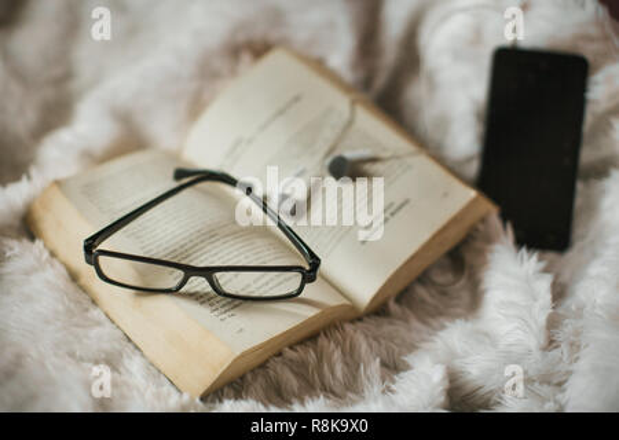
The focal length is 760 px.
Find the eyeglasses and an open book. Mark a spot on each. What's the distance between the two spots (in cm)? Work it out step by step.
Eyeglasses: pixel (213, 275), depth ≈ 40.1 cm
Open book: pixel (213, 234), depth ≈ 43.3 cm
Gap across the image ≈ 2.1 cm
Depth gap = 43.3 − 40.1 = 3.2 cm
Straight-line distance = √(gap across the image² + depth gap²) = √(2.1² + 3.2²) = 3.8 cm
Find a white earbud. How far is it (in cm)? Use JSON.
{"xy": [347, 162], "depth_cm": 46.1}
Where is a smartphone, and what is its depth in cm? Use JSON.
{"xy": [534, 142], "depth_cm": 48.4}
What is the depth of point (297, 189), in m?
0.463
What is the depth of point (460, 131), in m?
0.500
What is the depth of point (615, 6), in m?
0.488
